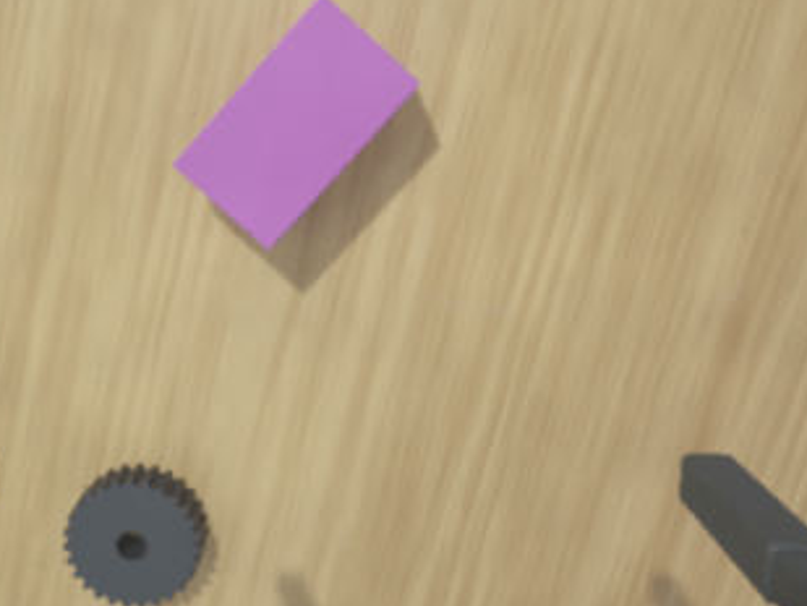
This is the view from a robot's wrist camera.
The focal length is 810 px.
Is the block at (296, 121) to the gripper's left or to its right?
left
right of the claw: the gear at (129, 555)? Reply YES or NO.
NO
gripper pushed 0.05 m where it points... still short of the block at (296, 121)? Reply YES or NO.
YES
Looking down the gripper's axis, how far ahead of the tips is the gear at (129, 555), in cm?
12.3 cm
